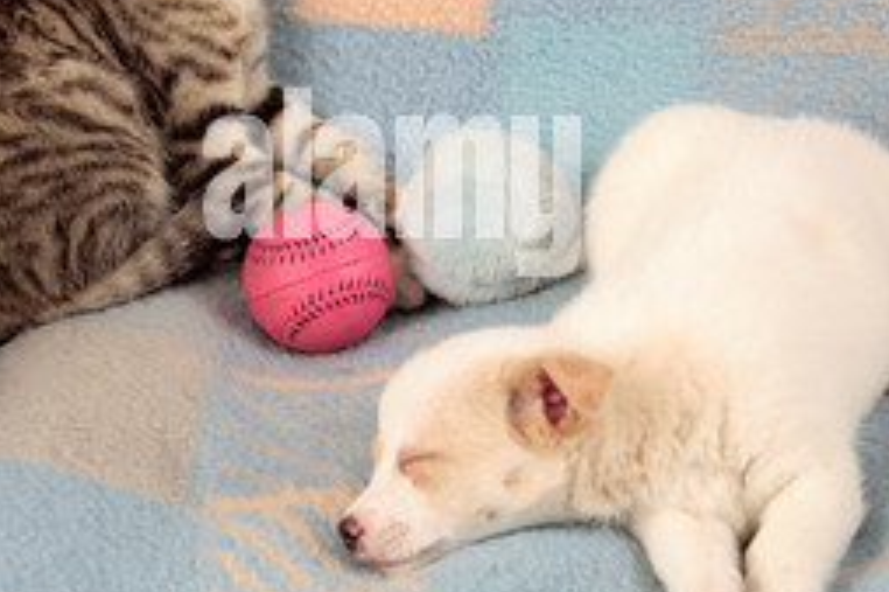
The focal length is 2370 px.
### How far is the pink ball toy seen at (316, 278) to the tabby kitten seen at (96, 75) in centimetres?
approx. 16.2 cm

### What's the camera's distance to the pink ball toy in centimetres?
approx. 100.4 cm

### Which sits further from the lens, the tabby kitten or the white puppy?
the tabby kitten

### How far from the camera would you say pixel (785, 190) is in centimetres?
approx. 99.1 cm

### So how far away from us is pixel (852, 313) in this picture in centimetres?
approx. 94.9 cm

### please estimate depth for pixel (764, 362)
(Unit: centimetres)
approx. 90.5 cm

### Does the gap between the lens and pixel (722, 152) exceed 40 cm? Yes or no?
yes

### What's the distance between the white puppy seen at (684, 380) and pixel (722, 152) in centimetres?
approx. 16.3 cm

